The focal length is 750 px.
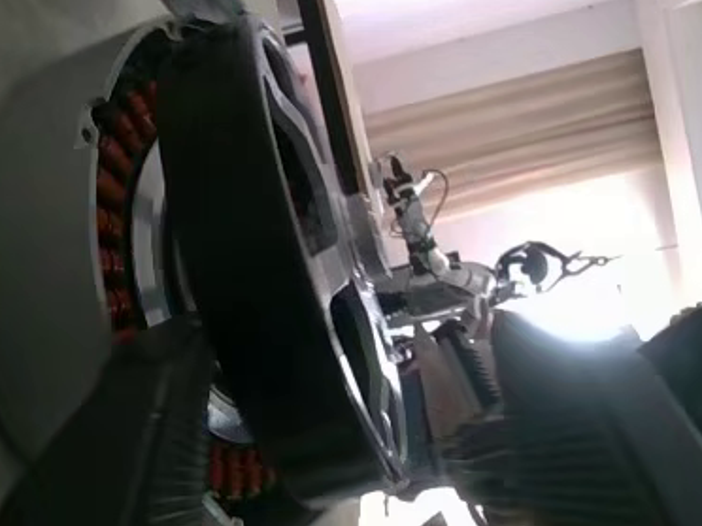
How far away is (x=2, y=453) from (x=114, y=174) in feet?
0.150

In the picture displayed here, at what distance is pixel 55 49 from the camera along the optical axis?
0.476 feet

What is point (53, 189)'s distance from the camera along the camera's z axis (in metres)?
0.101

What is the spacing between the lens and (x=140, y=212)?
0.119 metres

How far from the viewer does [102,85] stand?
4.36 inches

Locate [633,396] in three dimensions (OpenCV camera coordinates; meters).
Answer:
(0.028, 0.014, 0.077)

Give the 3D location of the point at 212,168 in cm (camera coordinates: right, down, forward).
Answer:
(-2.1, -1.4, 10.9)

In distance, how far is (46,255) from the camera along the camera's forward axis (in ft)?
0.328

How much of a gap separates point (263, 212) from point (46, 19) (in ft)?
0.243

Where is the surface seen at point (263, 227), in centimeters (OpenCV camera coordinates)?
(-1.3, -0.5, 10.5)

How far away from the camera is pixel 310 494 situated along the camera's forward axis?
11.1 centimetres

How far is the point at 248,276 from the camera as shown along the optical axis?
10.5 cm

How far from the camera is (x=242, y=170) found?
10.8cm

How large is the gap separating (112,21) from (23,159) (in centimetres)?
8.3

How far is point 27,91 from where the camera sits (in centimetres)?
12.1
